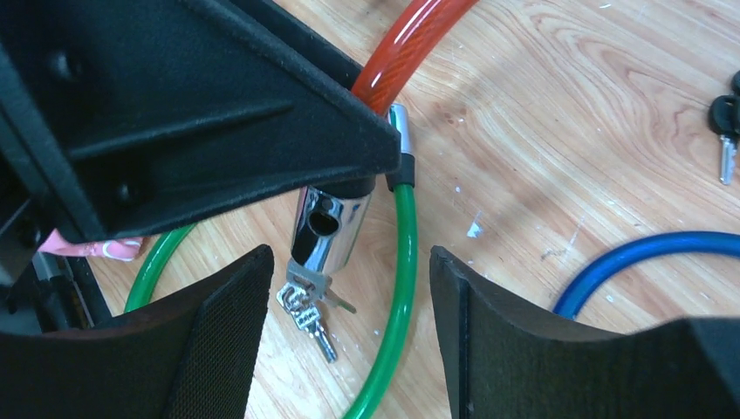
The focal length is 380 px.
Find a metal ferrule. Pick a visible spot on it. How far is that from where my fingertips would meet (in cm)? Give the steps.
Where the fingertips would meet: pixel (351, 256), depth ~ 14.9 cm
Metal ferrule: pixel (330, 216), depth ~ 12.6 cm
Forward = object depth - fingertip depth = 12.6 - 14.9 = -2.3 cm
Right of the fingertips ~ -0.6 cm
Down from the fingertips ~ -1.7 cm
Distance = sqrt(forward**2 + right**2 + down**2) = sqrt((-2.3)**2 + (-0.6)**2 + (-1.7)**2) = 2.9 cm
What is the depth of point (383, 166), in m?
0.111
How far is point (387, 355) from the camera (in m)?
0.203
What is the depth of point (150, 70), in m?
0.082
